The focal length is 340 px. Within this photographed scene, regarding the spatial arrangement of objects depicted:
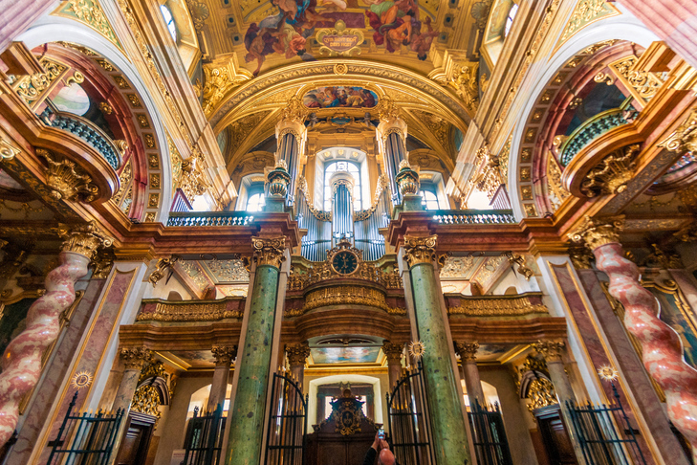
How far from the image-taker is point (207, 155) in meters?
12.3

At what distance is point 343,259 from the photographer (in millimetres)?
9292

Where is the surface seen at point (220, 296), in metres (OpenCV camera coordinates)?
(-4.60, 2.28, 12.30)

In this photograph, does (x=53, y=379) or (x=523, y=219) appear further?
(x=523, y=219)

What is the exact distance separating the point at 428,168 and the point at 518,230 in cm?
768

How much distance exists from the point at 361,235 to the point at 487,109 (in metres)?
5.89

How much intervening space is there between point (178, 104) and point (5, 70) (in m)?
5.35

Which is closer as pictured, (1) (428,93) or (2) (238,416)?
(2) (238,416)

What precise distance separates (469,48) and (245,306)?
1192 cm

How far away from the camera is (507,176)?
10.4 metres

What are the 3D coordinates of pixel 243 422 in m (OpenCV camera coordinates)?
(-1.89, 3.40, 6.16)

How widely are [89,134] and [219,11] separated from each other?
8.30m

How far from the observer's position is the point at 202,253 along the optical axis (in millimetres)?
9141

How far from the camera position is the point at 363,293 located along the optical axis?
8201 mm

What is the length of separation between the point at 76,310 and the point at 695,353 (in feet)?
44.8

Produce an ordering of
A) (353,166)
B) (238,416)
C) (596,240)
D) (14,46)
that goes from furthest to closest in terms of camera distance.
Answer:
(353,166) > (596,240) > (238,416) > (14,46)

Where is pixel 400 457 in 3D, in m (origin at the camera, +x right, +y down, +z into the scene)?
(1.04, 4.53, 6.96)

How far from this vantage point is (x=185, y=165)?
34.9 ft

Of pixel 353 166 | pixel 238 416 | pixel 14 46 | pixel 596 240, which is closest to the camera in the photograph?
pixel 14 46

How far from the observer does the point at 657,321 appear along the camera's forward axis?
621 centimetres

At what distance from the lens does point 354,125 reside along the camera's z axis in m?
17.1

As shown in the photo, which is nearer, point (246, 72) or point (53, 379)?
point (53, 379)

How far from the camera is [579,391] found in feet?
23.3
